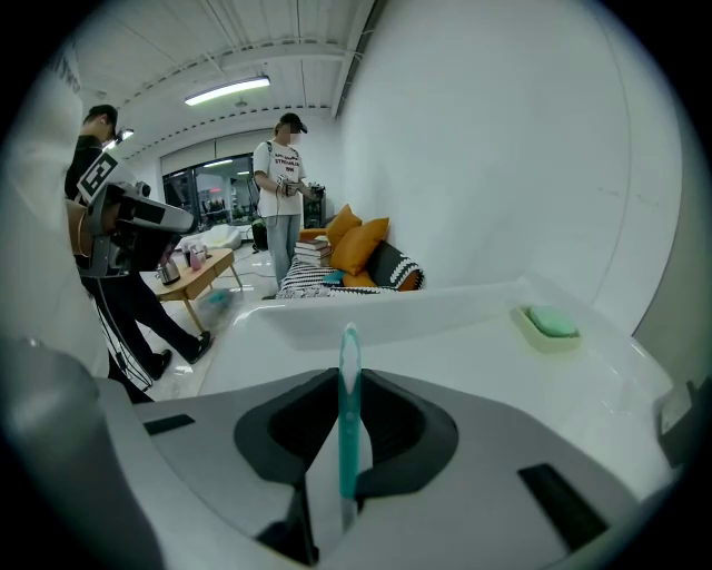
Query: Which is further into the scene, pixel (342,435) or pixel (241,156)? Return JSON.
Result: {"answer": "pixel (241,156)"}
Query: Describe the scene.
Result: A gripper holds a thin teal object above a white, basin-like surface with a green item in a pale dish at the right. Behind it is a bright white room with a sofa covered in orange cushions and a wooden table. Two people in dark caps are standing in the room, and one is next to some robotic equipment.
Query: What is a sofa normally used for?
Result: Sitting and relaxing.
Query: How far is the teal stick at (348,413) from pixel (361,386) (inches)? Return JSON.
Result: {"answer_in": 0.9}
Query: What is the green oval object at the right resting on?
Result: It is resting on a pale, light-green dish on the white surface.
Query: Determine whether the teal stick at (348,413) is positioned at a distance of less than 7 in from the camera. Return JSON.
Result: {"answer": true}
